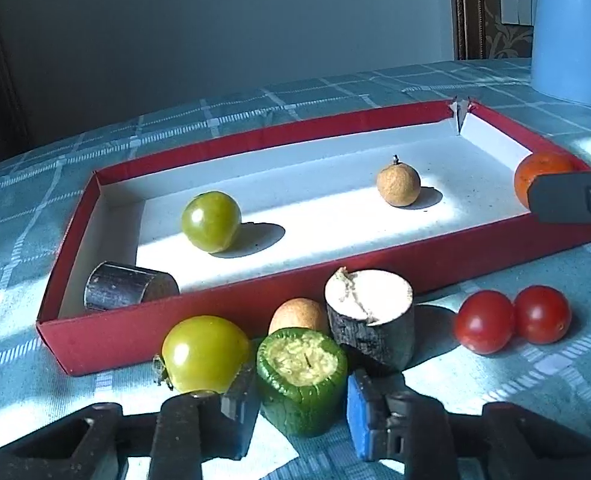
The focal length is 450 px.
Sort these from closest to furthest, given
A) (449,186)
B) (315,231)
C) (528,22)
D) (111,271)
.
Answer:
(111,271)
(315,231)
(449,186)
(528,22)

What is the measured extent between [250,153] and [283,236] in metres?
0.105

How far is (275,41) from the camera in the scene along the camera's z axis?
1.072m

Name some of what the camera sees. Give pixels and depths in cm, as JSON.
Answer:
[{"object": "white-topped dark chunk", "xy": [370, 320], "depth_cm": 16.0}, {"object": "green tomato", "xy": [210, 221], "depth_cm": 24.5}, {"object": "yellow-green tomato", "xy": [204, 353], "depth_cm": 15.8}, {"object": "green cucumber chunk", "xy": [303, 380], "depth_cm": 14.0}, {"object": "dark cylinder", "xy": [129, 287], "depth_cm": 18.6}, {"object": "red tray", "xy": [257, 303], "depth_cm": 18.4}]

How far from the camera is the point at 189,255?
0.856 ft

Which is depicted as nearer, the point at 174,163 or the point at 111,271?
the point at 111,271

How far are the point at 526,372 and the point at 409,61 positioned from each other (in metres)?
1.091

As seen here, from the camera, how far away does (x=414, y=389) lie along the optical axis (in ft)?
0.540

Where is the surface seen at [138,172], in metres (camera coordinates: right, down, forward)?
(-0.121, -0.053, 0.331)

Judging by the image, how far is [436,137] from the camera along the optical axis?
1.228ft

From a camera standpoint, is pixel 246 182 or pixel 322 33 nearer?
pixel 246 182

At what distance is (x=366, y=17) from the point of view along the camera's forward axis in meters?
1.035

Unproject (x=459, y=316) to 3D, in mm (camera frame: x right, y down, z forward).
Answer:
(68, 31, 175)

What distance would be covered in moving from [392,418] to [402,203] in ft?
0.637

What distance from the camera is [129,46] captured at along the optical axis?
105.4cm

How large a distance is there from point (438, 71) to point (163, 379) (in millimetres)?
637

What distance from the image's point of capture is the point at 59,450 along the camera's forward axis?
0.077 meters

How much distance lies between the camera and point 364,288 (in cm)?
17.6
